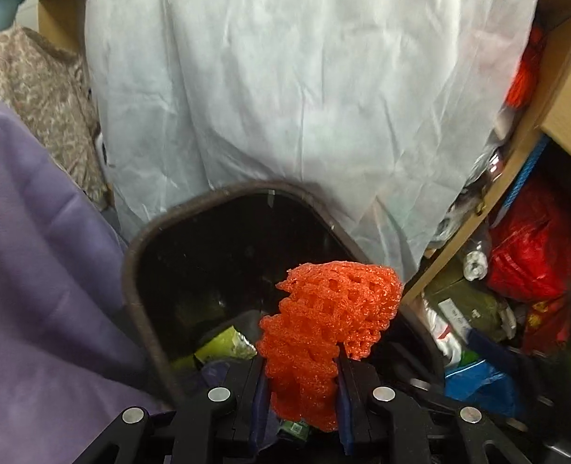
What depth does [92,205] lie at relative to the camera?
0.892 feet

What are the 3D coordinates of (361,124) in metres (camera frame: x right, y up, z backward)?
(0.065, 0.096, -0.237)

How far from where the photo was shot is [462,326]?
0.450 m

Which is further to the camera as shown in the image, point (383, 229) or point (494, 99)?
point (383, 229)

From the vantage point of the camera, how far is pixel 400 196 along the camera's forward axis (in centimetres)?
26.0

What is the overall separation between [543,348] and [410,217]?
382mm

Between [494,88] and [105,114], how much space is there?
614 mm

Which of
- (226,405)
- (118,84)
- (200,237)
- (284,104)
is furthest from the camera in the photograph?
(118,84)

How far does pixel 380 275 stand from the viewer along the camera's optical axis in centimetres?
11.2

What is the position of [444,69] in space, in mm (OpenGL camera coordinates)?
(122, 135, -177)

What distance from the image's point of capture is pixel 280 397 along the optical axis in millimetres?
91

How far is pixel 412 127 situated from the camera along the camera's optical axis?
0.220m

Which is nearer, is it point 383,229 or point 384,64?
point 384,64

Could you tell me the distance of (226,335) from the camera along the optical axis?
485 mm

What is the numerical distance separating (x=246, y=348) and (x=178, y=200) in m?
0.318

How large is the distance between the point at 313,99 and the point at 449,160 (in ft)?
0.453

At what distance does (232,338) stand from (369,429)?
463 mm

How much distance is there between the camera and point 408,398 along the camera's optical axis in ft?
0.212

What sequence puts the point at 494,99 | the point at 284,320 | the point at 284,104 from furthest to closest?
the point at 284,104, the point at 494,99, the point at 284,320

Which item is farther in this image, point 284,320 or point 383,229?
point 383,229

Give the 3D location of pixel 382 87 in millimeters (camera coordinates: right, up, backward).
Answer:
(79, 125, -213)

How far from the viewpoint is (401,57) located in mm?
193

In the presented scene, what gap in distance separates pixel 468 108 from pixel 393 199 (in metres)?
0.116
